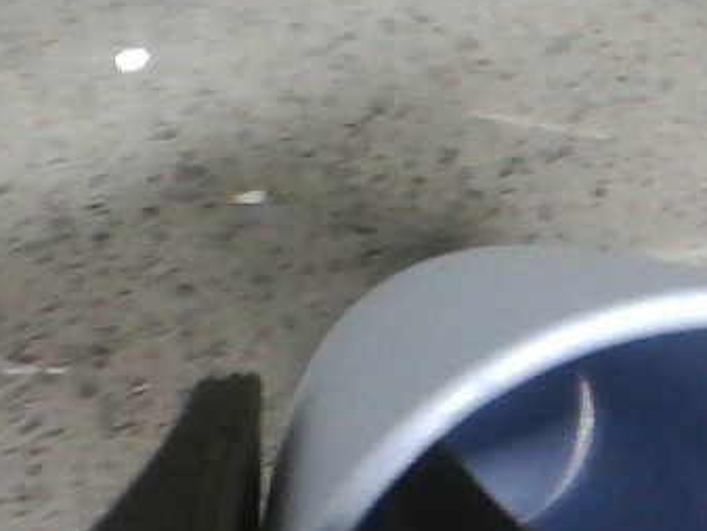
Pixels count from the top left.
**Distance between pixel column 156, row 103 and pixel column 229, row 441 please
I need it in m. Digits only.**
0.111

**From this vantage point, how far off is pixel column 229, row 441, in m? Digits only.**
0.103

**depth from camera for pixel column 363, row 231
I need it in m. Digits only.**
0.205

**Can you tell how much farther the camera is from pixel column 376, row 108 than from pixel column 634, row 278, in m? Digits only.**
0.104

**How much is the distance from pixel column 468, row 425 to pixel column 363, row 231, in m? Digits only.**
0.044

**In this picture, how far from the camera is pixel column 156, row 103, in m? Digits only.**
0.199

